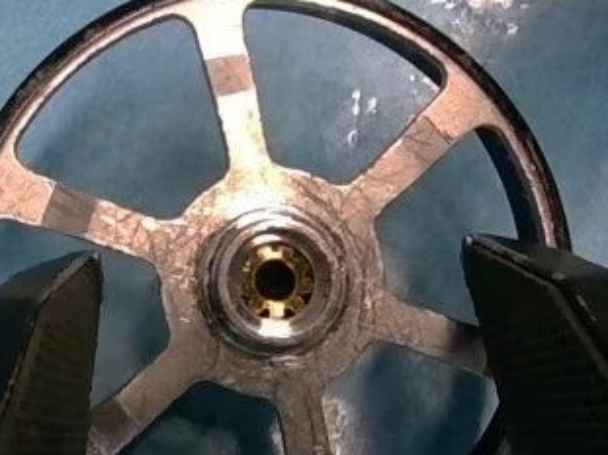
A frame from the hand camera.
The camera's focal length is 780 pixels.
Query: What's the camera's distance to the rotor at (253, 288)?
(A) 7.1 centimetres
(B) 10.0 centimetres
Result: B
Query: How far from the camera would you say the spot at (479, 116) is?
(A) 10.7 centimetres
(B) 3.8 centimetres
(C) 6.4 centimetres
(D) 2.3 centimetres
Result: A
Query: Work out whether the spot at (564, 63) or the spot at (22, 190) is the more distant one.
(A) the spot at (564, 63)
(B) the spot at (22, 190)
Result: A
